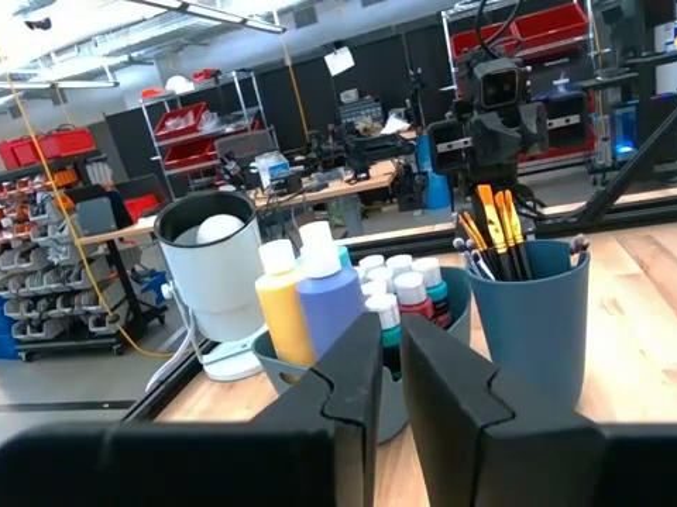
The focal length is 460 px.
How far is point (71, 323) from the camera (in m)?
2.969
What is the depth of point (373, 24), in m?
4.595
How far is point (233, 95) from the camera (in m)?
4.928
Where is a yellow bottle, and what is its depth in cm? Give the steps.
Pixel: (275, 286)
Opposite edges: (273, 241), (290, 362)
Span in pixels = √((290 - 273)² + (362 - 241)²) = 122 px
True span ≈ 10.4 cm
Depth = focal length × true span / span in pixels = 460 × 10.4 / 122 = 39.2 cm
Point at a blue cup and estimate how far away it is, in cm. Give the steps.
Pixel: (532, 310)
Opposite edges: (481, 321), (585, 325)
Span in pixels = √((585 - 481)² + (325 - 321)²) = 104 px
True span ≈ 7.3 cm
Depth = focal length × true span / span in pixels = 460 × 7.3 / 104 = 32.3 cm
